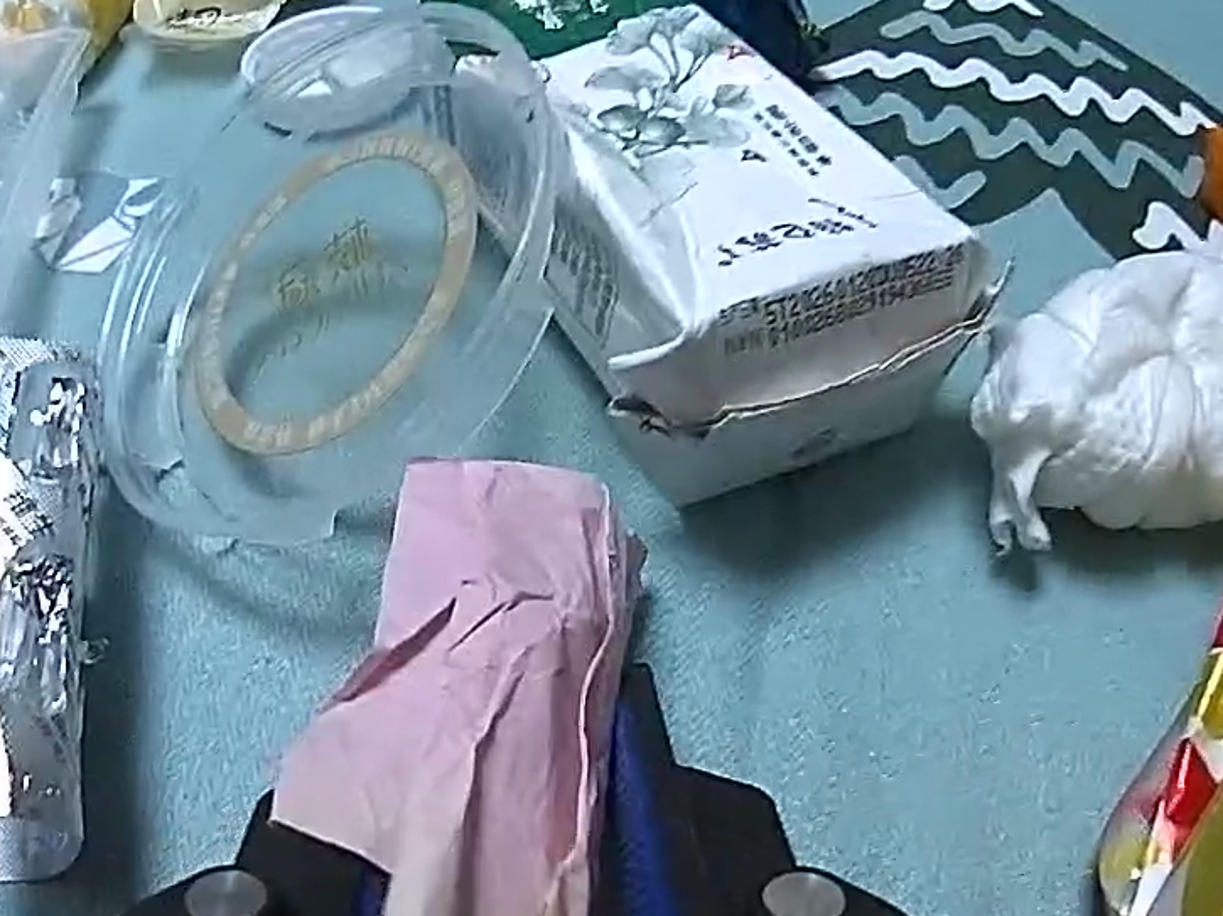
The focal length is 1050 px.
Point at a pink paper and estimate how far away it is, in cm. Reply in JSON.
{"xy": [456, 758], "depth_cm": 9.6}
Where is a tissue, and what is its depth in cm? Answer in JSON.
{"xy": [1141, 400], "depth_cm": 12.8}
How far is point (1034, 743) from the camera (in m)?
0.127
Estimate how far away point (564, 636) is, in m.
0.111
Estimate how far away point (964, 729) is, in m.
0.130
